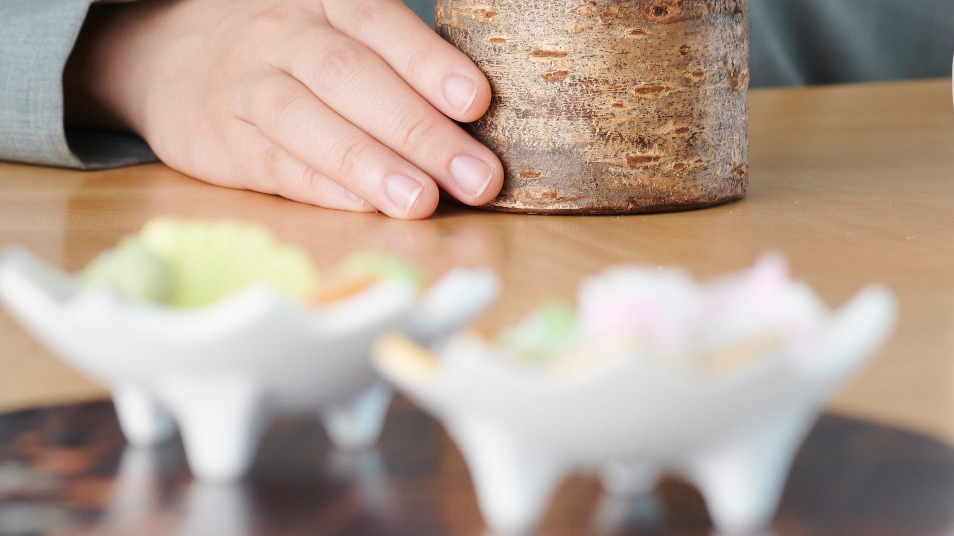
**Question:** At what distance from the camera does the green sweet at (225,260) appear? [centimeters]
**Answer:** 44.9 centimeters or so.

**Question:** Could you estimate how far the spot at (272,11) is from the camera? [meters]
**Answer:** Approximately 0.699 meters.

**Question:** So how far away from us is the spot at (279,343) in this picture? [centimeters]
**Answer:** Roughly 42.9 centimeters from the viewpoint.

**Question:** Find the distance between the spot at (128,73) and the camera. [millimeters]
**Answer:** It's 732 millimeters away.

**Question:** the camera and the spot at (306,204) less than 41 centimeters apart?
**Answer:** No.

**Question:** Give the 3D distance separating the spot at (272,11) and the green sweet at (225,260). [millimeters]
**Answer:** Somewhere around 255 millimeters.

